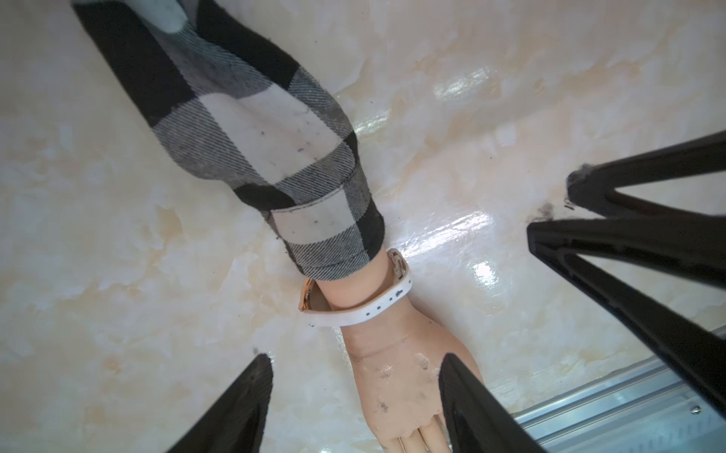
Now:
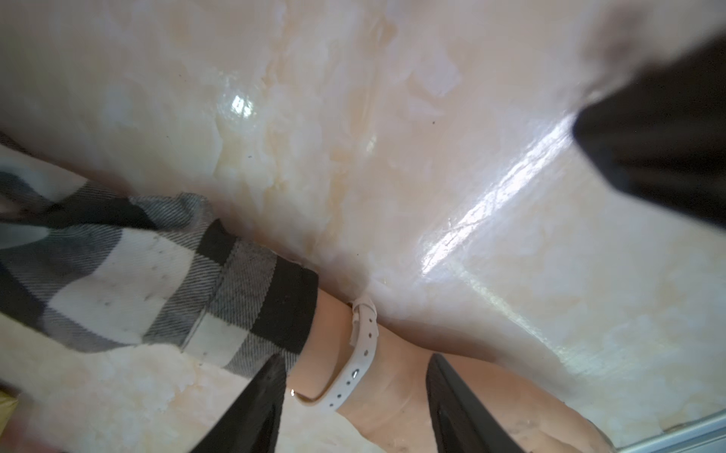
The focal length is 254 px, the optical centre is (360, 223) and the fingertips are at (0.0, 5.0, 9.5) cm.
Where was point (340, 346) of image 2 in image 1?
[387, 273]
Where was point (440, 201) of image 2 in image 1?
[469, 207]
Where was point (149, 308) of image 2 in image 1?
[298, 158]
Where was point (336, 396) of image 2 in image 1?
[376, 307]
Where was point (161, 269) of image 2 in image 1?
[306, 136]
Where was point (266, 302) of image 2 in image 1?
[369, 208]
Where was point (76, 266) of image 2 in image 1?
[217, 81]
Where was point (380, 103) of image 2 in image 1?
[472, 128]
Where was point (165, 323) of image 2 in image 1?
[308, 178]
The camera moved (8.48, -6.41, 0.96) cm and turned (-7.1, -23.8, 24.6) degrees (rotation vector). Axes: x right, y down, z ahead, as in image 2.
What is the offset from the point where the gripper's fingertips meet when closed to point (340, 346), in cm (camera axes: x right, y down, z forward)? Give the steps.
Same point in image 1: (387, 273)
Lens distortion: small
Without the rotation = (387, 273) rotated by (7.1, 23.8, -24.6) degrees = (517, 204)
Shift in x = 517 − 340 = 177 px
Pixels from centre = 517 − 360 = 157 px
Depth = (focal length × move right − pixels from centre × move ahead) / shift = (254 × 8.48 − 157 × 0.96) / 177 = (2153.92 − 150.72) / 177 = 2003.2 / 177 = 11.3 cm
Right of the camera ≈ -0.9 cm
Down from the camera ≈ 5.1 cm
From the fingertips = (right, down, depth) − fingertips = (-0.9, 5.1, 11.3) − (0.0, 5.0, 9.5) = (-0.9, 0.1, 1.8) cm
Between the fingers? no
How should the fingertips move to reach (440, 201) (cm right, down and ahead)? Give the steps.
Same point in image 1: (469, 207)
Lens distortion: small
Without the rotation = (469, 207) rotated by (7.1, 23.8, -24.6) degrees = (601, 76)
Shift in x = 601 − 440 = 161 px
Pixels from centre = 601 − 360 = 241 px
Depth = (focal length × move right − pixels from centre × move ahead) / shift = (254 × 8.48 − 241 × 0.96) / 161 = (2153.92 − 231.36) / 161 = 1922.56 / 161 = 11.9 cm
Right of the camera = (x − centre x) × depth / focal length = (440 − 360) × 11.9 / 254 = 3.7 cm
Down from the camera = (y − centre y) × depth / focal length = (201 − 223) × 11.9 / 254 = -1.0 cm
From the fingertips = (right, down, depth) − fingertips = (3.7, -1.0, 11.9) − (0.0, 5.0, 9.5) = (3.7, -6.0, 2.4) cm
Between the fingers? no
